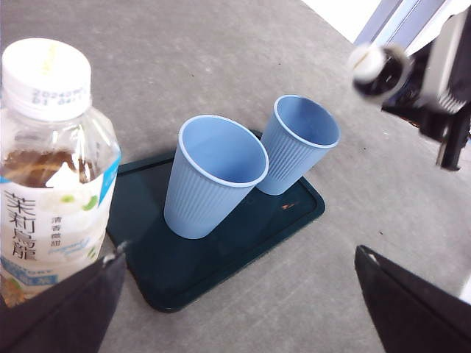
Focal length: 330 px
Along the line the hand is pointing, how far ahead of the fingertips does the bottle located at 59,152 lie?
1.3 in
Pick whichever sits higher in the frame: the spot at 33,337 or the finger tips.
the finger tips
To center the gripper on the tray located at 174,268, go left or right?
left
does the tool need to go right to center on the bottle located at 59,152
no
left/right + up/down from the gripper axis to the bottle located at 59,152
left 3.1 in / up 1.2 in
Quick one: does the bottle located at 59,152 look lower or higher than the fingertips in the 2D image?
higher
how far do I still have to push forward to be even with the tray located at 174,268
6.3 in
